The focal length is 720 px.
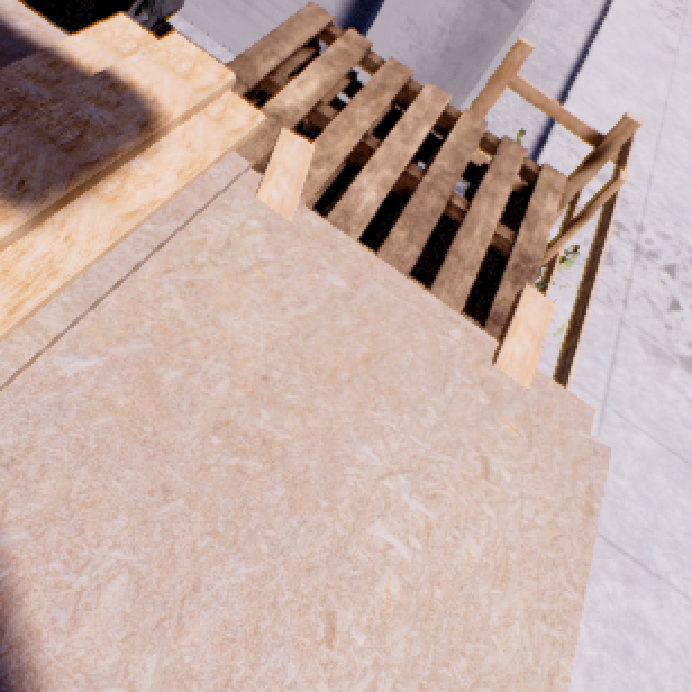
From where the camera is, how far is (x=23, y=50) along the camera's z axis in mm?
2407

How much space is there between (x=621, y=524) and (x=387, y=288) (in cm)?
323

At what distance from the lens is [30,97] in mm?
2224

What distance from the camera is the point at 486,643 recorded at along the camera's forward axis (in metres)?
1.74

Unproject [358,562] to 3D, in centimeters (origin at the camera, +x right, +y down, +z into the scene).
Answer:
(2, 53, 171)

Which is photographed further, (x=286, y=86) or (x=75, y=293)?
(x=286, y=86)

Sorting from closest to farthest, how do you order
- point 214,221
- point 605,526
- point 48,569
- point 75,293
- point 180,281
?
point 48,569, point 75,293, point 180,281, point 214,221, point 605,526

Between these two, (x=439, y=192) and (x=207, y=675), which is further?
(x=439, y=192)

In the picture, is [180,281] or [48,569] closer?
[48,569]

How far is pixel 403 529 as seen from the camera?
1.84m

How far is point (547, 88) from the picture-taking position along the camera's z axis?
961cm

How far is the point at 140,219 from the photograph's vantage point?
2.13 metres

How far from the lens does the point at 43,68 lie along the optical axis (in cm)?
234

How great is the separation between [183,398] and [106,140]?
908 millimetres

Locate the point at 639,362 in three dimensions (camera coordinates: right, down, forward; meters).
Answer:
(2.37, 0.18, 6.33)

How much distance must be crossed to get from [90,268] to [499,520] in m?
1.33

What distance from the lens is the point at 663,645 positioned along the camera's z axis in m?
4.43

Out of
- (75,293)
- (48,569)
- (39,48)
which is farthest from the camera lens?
(39,48)

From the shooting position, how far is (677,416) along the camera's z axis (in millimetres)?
6088

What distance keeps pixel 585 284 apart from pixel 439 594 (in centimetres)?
302

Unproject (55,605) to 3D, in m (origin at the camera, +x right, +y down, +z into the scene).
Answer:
(-0.57, 0.51, 1.30)

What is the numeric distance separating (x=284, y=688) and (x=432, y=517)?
0.65 m

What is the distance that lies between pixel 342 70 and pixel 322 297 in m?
2.58
